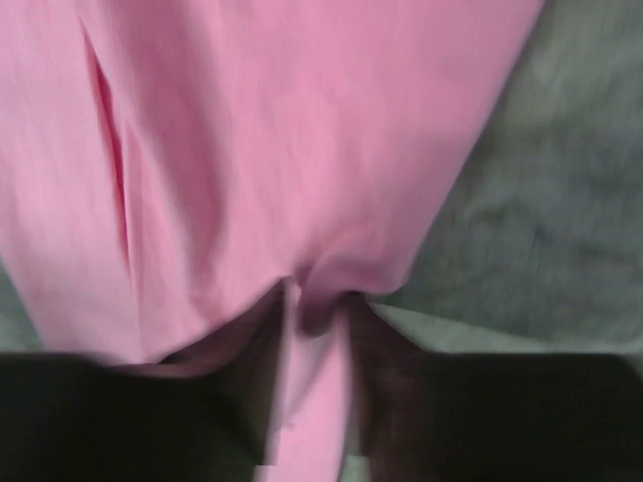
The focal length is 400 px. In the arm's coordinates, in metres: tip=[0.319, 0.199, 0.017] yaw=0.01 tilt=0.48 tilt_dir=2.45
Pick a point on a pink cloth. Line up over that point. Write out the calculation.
Pink cloth: at (202, 151)
Going straight down, the gripper lands at: (315, 287)
Offset right in the picture: about -0.048 m
Offset up in the picture: about 0.045 m
Picture right, in the arm's axes = (cos(yaw), sin(yaw)) = (cos(0.01), sin(0.01)) = (1.000, 0.010)
Picture up, in the arm's axes = (-sin(yaw), cos(yaw)) = (-0.010, 1.000)
Move = offset right * picture right + offset up * picture up = -0.048 * (1.000, 0.010) + 0.045 * (-0.010, 1.000) = (-0.048, 0.045) m
Goal = tip + move = (0.319, 0.199) + (-0.048, 0.045) = (0.271, 0.244) m
Distance to move = sqrt((-0.048)^2 + 0.045^2) = 0.066 m
Lined up before the move (within 0.02 m)? 0.066 >= 0.02, so no
